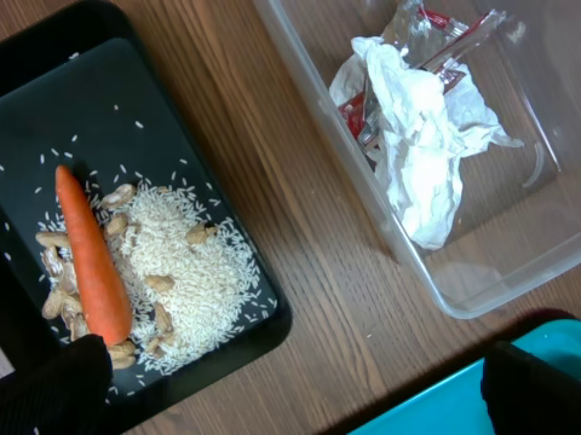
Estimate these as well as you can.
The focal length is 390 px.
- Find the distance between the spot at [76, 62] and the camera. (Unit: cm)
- 29.7 cm.
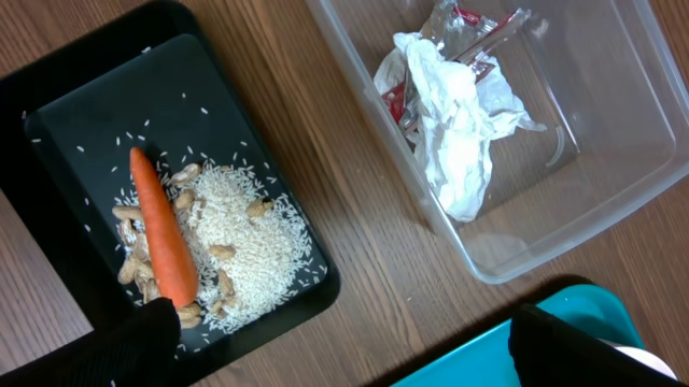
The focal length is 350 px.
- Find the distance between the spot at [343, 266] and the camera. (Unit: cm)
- 31.9 cm.
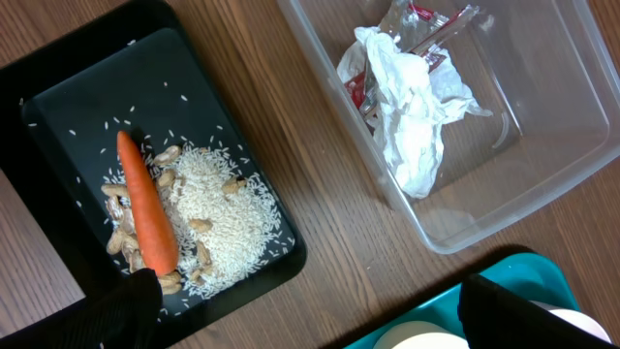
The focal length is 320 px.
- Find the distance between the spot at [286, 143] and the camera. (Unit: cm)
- 31.0 cm.
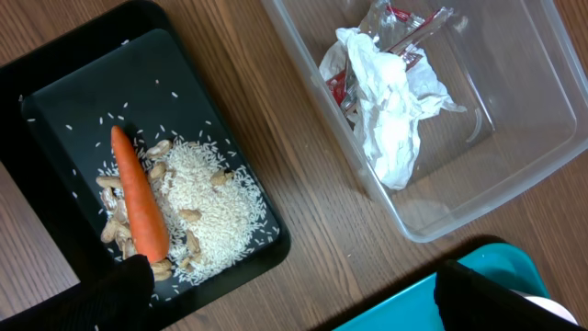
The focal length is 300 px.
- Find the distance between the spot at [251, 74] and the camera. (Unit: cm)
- 30.6 cm.
